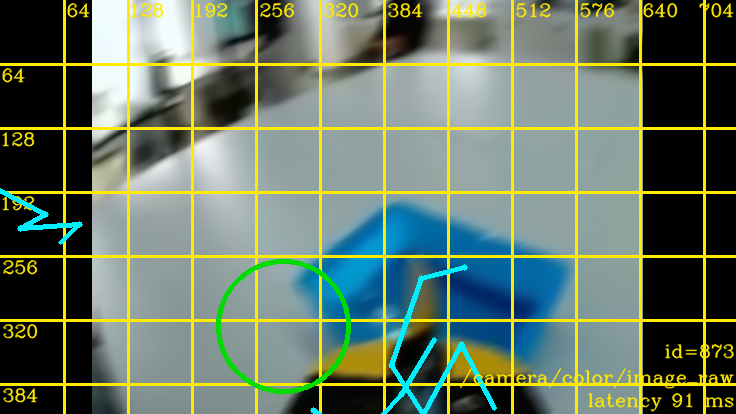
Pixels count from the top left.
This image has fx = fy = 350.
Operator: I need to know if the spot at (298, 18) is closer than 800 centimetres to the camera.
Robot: yep
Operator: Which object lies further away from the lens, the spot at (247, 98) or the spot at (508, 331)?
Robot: spot at (247, 98)
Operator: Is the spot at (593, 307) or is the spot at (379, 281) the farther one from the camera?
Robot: spot at (379, 281)
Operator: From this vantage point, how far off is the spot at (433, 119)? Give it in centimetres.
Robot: 61.3
